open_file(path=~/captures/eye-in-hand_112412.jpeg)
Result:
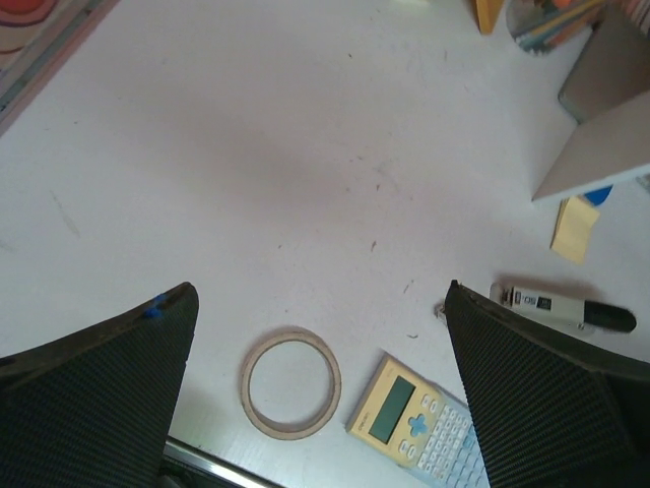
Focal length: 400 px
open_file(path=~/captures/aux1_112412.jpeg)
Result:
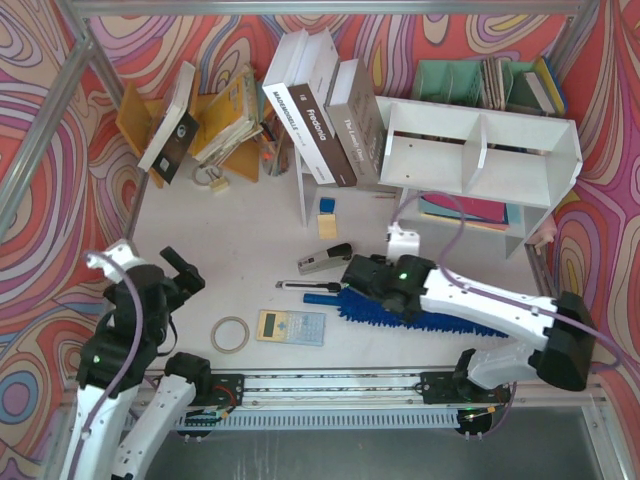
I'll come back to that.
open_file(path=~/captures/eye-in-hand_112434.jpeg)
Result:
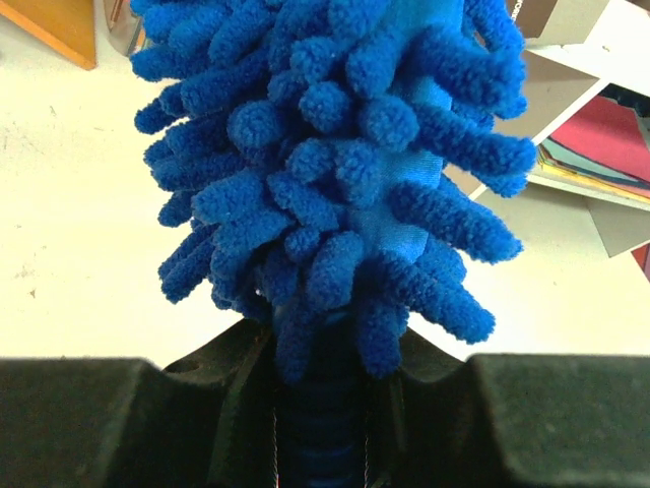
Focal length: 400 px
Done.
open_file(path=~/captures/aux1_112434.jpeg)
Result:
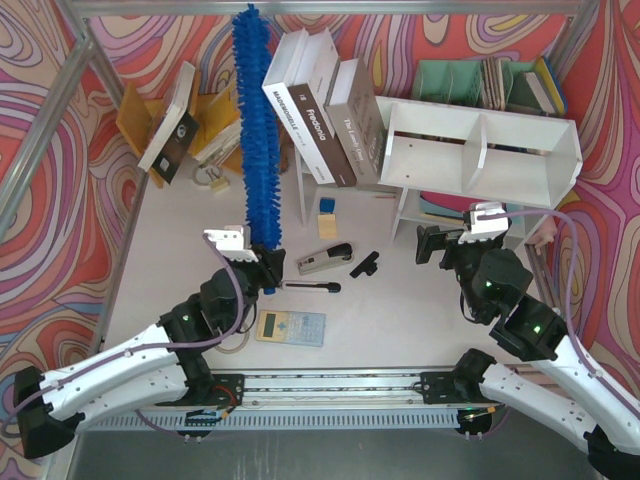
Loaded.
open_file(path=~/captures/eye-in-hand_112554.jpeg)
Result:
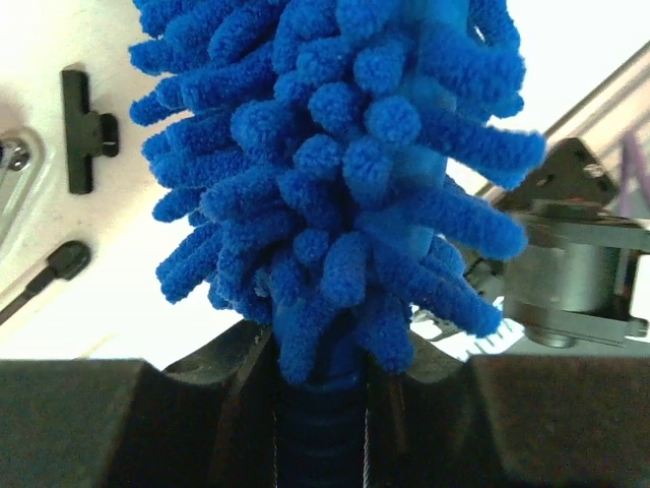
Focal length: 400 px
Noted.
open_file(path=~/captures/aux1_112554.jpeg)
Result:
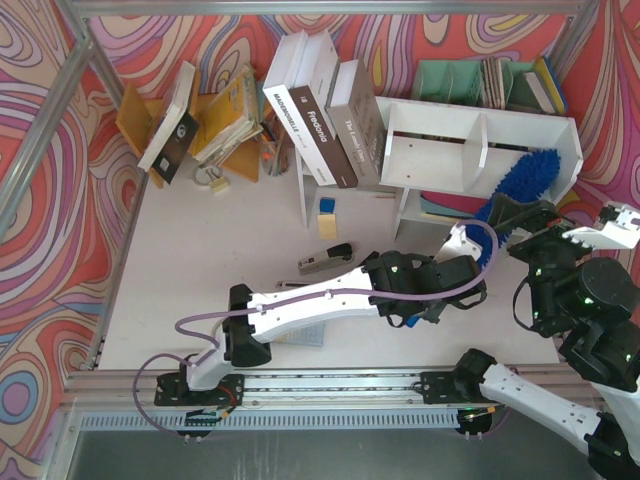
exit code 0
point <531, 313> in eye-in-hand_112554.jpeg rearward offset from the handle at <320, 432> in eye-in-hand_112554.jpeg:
15 centimetres.
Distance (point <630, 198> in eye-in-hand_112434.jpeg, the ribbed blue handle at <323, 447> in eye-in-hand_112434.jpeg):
54 centimetres.
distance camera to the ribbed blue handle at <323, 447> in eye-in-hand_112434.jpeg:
9 centimetres.
